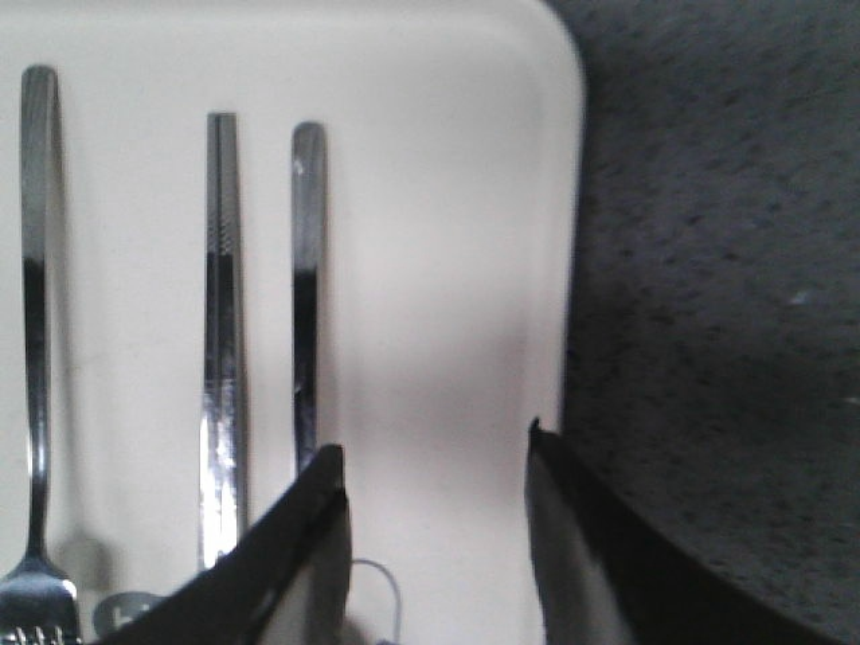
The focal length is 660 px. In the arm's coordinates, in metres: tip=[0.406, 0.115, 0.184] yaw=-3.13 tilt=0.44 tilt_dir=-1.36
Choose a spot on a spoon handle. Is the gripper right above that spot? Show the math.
Spoon handle: at (307, 269)
Going straight down, the gripper lands at: (462, 437)
Error right in the picture ≈ -0.042 m
Error up in the picture ≈ 0.048 m
Picture right, in the arm's axes = (cos(yaw), sin(yaw)) = (cos(-3.13), sin(-3.13)) = (-1.000, -0.012)
Picture up, in the arm's axes = (-sin(yaw), cos(yaw)) = (0.012, -1.000)
Move = error right × picture right + error up × picture up = -0.042 × (-1.000, -0.012) + 0.048 × (0.012, -1.000) = (0.043, -0.047) m
Goal = tip + move = (0.406, 0.115) + (0.043, -0.047) = (0.449, 0.068) m
Length of the move = √(0.043² + (-0.047)²) = 0.064 m
Lined up (within 0.02 m)? 0.064 ≥ 0.02, so no
